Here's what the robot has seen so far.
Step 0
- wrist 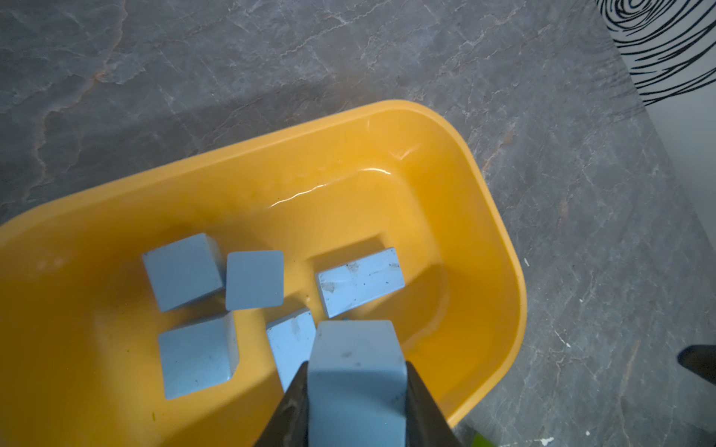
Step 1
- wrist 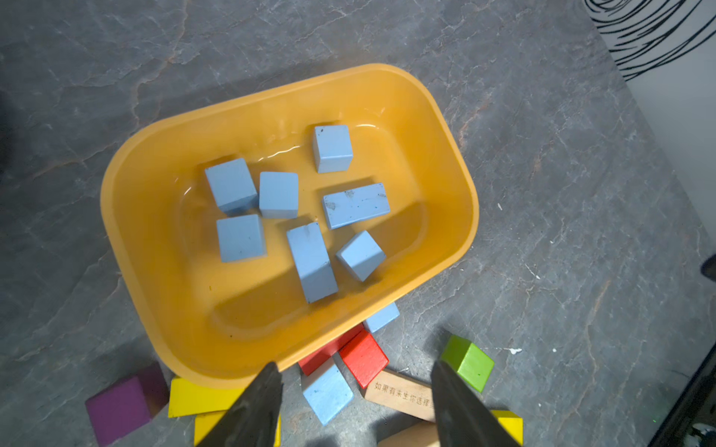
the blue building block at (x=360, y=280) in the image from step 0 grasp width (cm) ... 2.9
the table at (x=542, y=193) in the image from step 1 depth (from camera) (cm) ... 31.9
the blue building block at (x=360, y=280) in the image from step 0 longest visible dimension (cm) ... 6.0
